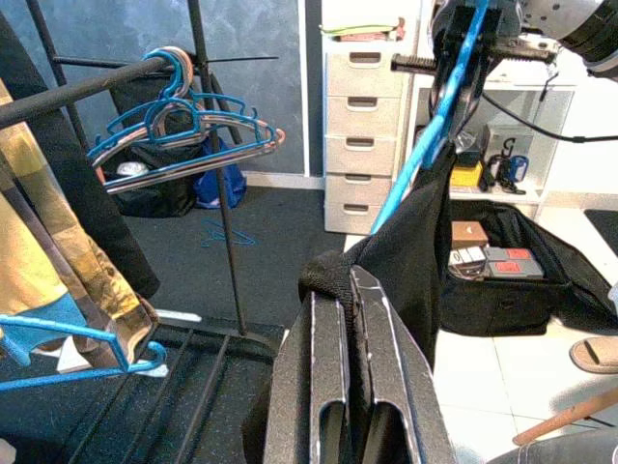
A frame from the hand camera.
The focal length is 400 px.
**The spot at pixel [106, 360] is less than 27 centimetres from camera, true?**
No.

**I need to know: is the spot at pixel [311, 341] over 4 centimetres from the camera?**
Yes.

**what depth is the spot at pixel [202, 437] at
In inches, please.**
Measured from the camera, the spot at pixel [202, 437] is 37.5 inches away.

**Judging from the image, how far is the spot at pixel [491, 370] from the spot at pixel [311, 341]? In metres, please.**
The actual distance between the spot at pixel [491, 370] and the spot at pixel [311, 341] is close to 1.276 metres.

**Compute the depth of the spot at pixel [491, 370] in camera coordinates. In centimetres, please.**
The distance from the camera to the spot at pixel [491, 370] is 116.6 centimetres.

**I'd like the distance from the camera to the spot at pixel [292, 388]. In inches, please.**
From where the picture was taken, the spot at pixel [292, 388] is about 2.7 inches away.

